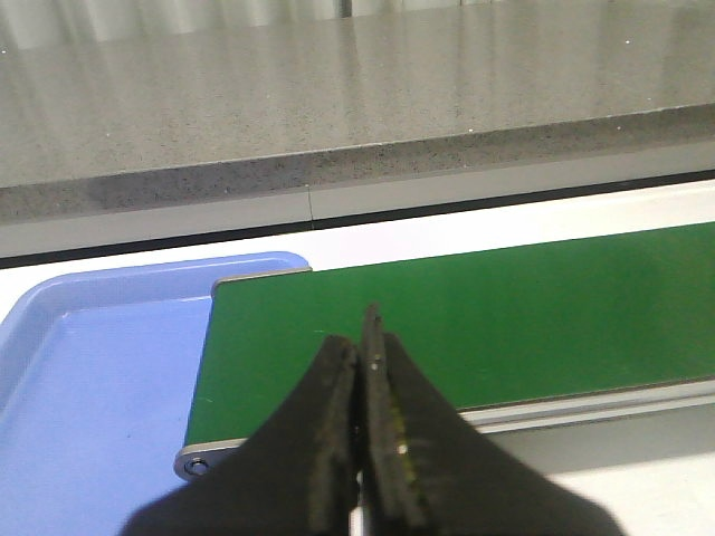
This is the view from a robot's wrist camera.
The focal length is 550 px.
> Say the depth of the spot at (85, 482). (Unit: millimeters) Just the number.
368
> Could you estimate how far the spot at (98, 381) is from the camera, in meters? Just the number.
0.445
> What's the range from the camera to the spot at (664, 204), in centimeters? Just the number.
59.8
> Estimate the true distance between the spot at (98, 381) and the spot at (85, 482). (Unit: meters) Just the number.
0.095
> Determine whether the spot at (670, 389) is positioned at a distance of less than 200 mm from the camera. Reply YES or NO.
NO
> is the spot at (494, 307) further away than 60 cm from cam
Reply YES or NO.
NO
